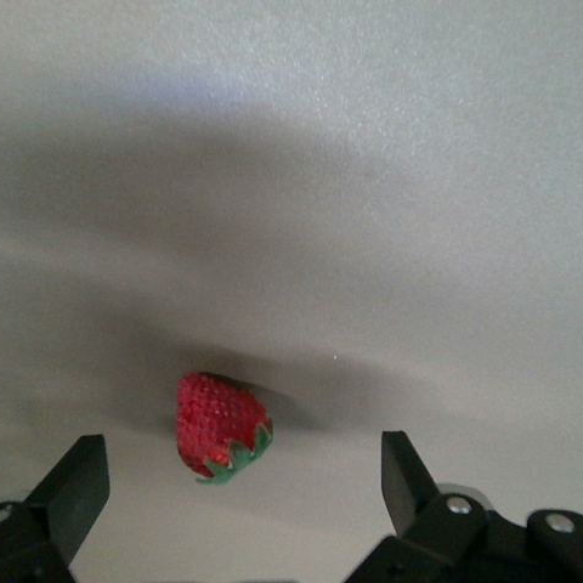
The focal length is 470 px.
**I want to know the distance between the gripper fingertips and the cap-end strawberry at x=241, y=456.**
0.5 cm.

